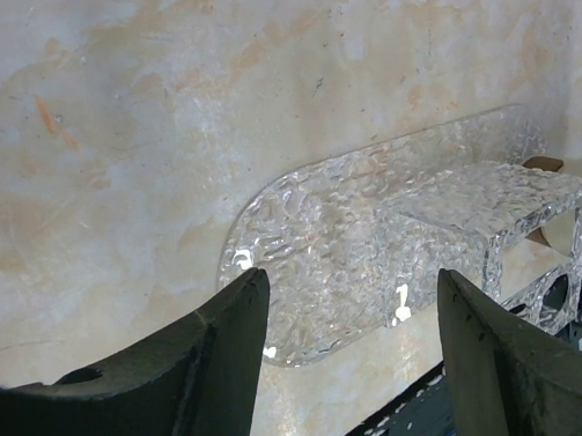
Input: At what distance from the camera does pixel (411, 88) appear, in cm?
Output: 29.6 cm
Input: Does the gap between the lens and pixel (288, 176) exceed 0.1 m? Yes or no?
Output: yes
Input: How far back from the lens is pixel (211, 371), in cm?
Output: 9.1 cm
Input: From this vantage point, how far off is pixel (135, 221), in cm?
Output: 22.6 cm
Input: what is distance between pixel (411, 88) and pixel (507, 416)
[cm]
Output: 24.7 cm
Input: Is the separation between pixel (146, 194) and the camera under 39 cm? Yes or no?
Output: yes
